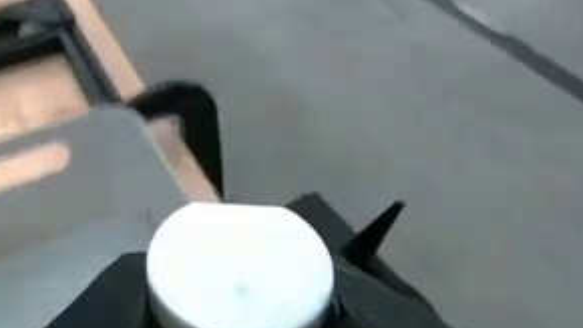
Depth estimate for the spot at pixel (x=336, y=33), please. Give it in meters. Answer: 2.2
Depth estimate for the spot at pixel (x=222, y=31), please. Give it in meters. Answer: 2.2
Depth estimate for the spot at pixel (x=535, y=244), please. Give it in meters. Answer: 1.6
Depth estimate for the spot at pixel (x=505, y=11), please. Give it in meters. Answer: 2.3
